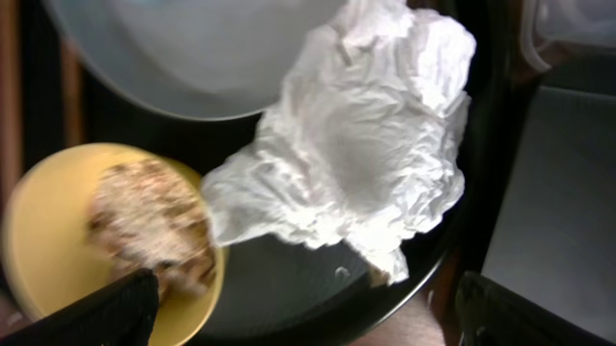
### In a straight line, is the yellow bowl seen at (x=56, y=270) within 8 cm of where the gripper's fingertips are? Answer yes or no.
No

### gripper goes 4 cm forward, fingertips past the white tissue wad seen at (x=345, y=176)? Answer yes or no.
No

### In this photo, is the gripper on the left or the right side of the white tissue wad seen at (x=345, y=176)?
Left

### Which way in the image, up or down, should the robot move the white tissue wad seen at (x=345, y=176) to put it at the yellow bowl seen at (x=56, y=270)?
Down

